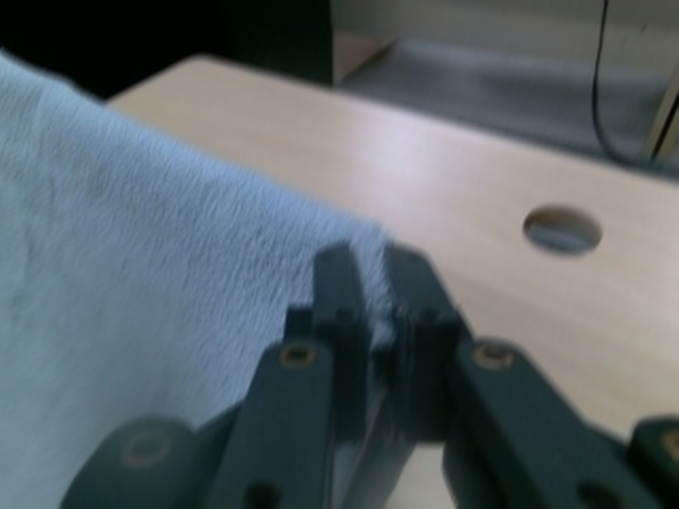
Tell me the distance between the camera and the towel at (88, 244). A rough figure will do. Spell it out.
seventeen centimetres
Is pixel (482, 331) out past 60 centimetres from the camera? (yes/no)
no
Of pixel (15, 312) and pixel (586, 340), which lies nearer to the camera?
pixel (15, 312)
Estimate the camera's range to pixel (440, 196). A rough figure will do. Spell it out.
thirty-seven centimetres
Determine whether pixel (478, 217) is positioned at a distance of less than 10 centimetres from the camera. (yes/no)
no
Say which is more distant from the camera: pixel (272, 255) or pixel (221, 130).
pixel (221, 130)
